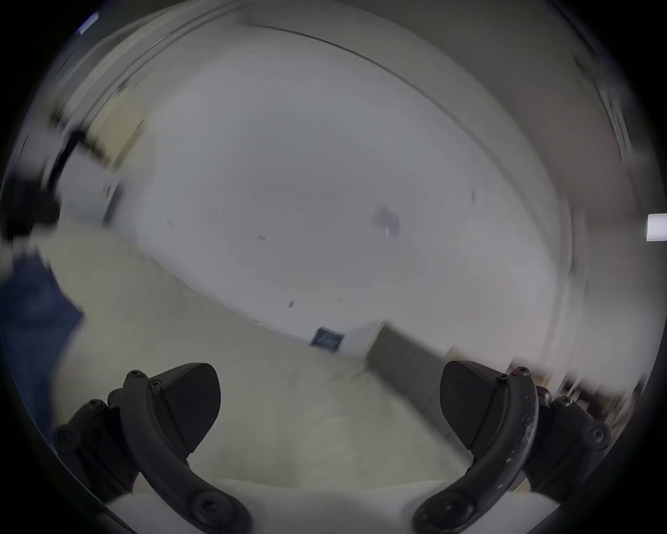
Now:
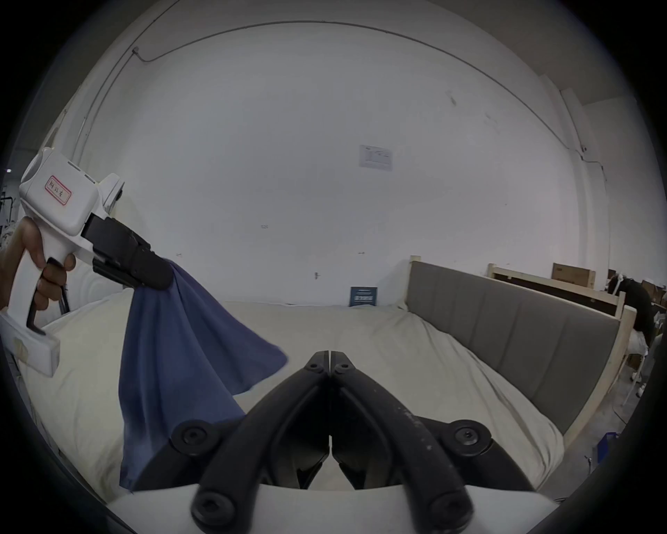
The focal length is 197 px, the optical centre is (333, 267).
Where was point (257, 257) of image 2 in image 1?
[242, 264]
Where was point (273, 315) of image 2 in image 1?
[238, 327]
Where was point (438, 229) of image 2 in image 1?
[417, 300]
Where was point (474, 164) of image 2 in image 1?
[469, 251]
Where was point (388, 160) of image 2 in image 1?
[396, 222]
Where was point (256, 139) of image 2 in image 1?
[288, 154]
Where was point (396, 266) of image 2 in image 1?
[368, 323]
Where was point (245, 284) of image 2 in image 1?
[219, 285]
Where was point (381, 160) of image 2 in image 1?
[389, 220]
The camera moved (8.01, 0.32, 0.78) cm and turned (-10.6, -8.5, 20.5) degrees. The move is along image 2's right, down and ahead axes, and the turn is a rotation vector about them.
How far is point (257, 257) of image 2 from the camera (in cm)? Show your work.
In image 1: (242, 264)
Lens distortion: too large to triangulate
Depth ≈ 116.5 cm
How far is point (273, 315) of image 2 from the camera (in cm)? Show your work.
In image 1: (238, 327)
Lens distortion: too large to triangulate
Depth ≈ 96.3 cm
